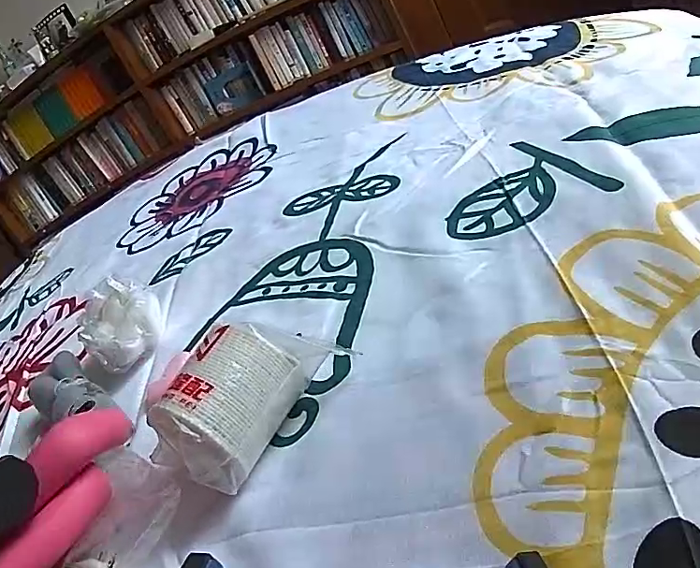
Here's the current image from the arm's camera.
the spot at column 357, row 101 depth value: 45 cm
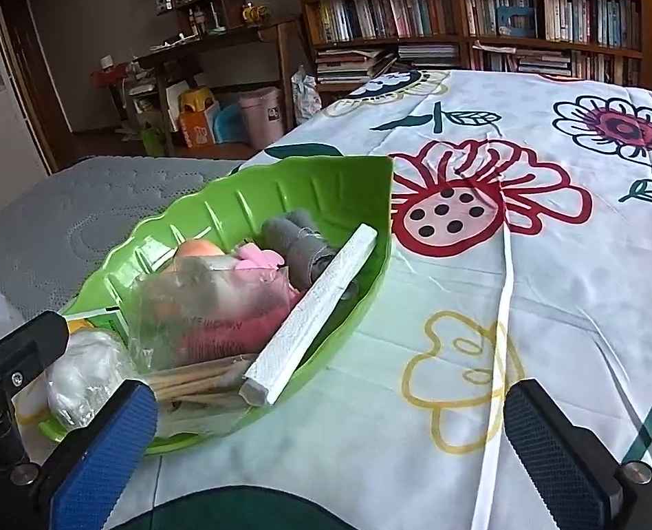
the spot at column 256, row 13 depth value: 214 cm
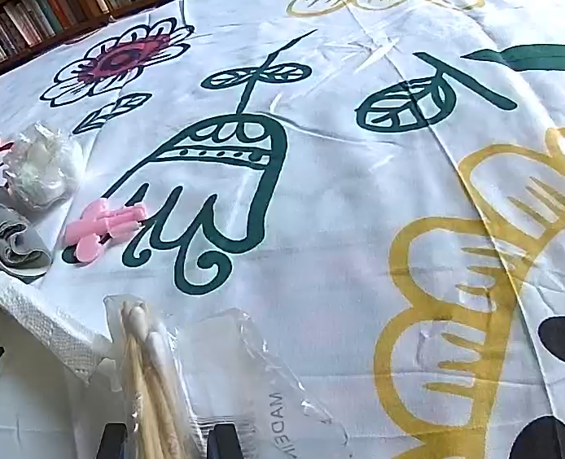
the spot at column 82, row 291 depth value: 19 cm
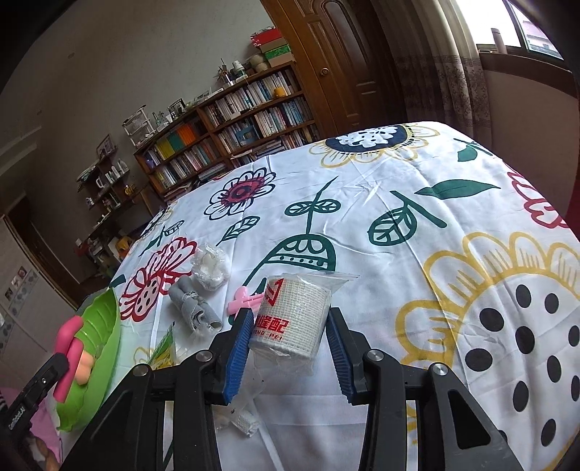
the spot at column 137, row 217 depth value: 224 cm
